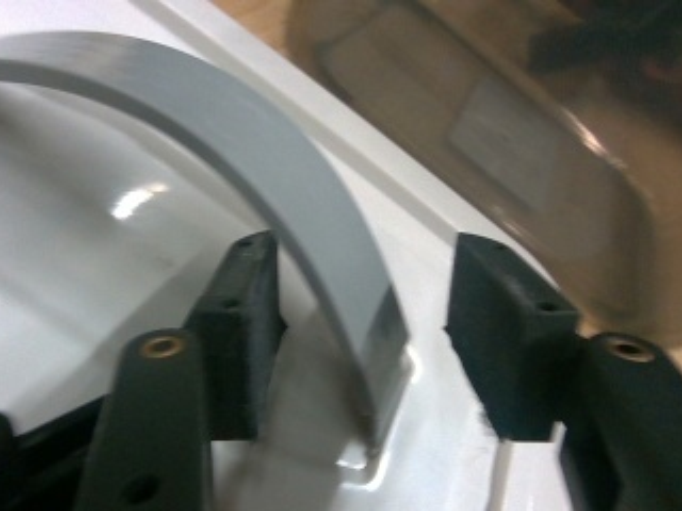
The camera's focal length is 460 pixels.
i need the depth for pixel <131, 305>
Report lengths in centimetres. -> 9.4 cm.
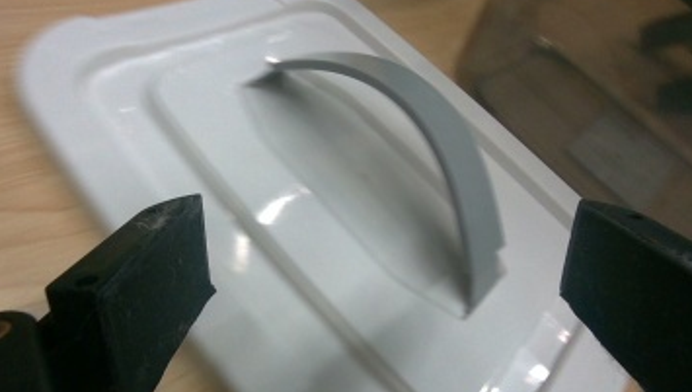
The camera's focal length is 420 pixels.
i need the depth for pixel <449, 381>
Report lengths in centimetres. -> 14.2 cm.
